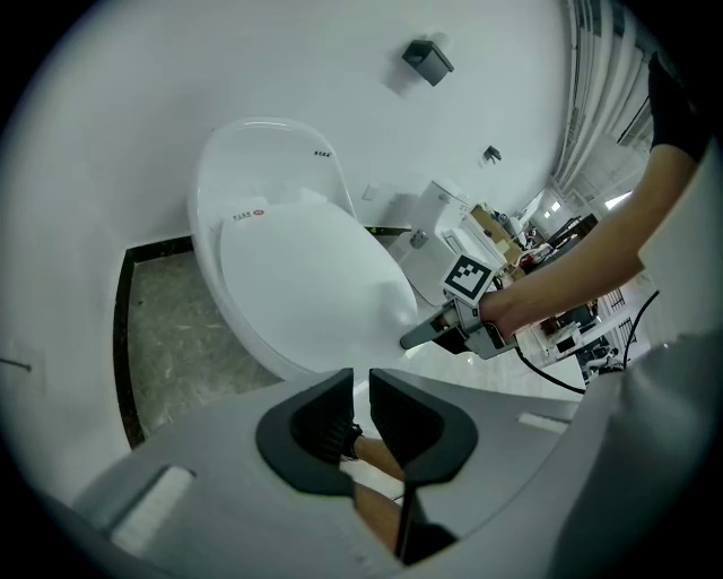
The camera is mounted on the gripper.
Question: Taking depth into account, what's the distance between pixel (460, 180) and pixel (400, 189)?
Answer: About 70.6 cm apart.

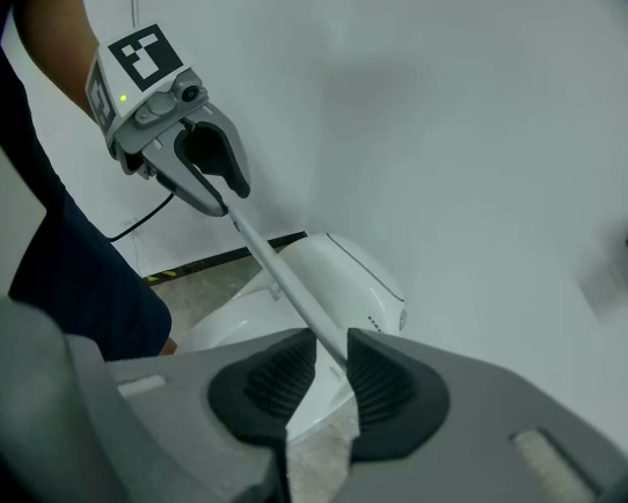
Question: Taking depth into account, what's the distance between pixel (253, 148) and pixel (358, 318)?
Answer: About 76.8 cm apart.

